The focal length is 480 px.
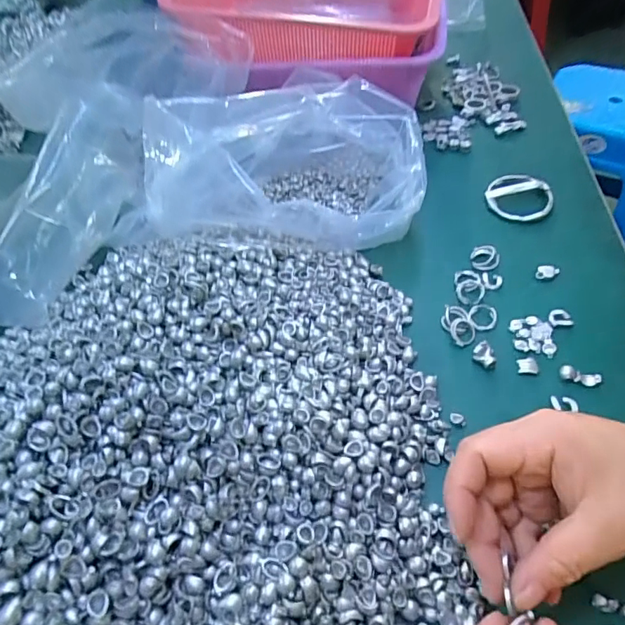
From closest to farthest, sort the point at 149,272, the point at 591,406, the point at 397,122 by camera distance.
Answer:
1. the point at 591,406
2. the point at 149,272
3. the point at 397,122

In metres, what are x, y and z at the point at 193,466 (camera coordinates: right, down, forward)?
(-0.069, 0.089, 0.279)

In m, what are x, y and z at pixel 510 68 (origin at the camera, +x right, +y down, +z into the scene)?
(0.239, -0.294, 0.581)

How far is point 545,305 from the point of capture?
37.6 centimetres

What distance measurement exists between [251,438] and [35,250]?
0.325 meters

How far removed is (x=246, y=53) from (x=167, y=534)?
0.466m

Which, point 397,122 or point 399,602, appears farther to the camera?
point 397,122

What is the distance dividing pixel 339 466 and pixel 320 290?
0.139m

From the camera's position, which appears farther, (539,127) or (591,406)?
(539,127)

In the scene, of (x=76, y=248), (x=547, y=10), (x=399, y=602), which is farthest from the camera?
(x=547, y=10)

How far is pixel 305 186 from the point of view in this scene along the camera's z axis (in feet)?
1.597

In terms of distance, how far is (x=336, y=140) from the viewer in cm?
47.7

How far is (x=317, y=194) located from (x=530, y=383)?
0.854ft

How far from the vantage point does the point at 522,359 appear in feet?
1.146

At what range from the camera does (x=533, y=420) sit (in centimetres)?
22.9

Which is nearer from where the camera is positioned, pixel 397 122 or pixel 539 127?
pixel 397 122

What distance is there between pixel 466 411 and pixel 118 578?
231mm

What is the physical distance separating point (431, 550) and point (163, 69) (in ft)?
1.752

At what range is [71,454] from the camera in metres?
0.275

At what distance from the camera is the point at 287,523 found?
280 millimetres

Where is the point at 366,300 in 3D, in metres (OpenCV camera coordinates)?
(0.044, -0.010, 0.395)

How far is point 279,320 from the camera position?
0.347 metres

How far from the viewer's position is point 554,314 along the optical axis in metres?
0.369
